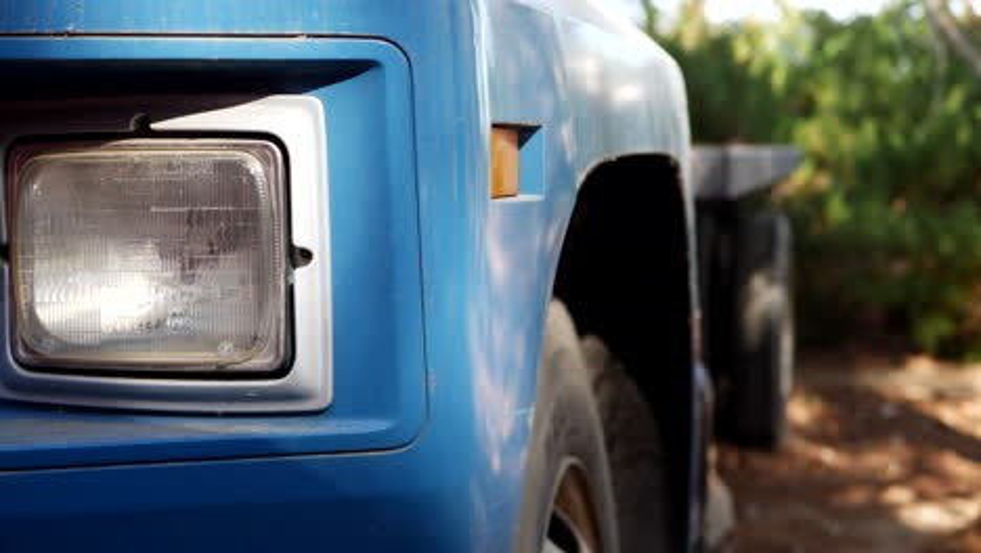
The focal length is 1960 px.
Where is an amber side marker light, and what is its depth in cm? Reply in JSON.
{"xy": [504, 162], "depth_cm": 147.3}
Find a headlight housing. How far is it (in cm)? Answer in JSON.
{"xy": [149, 256], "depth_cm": 141.7}
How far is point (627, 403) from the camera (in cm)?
215.7
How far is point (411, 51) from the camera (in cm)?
137.6
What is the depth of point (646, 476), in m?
2.179
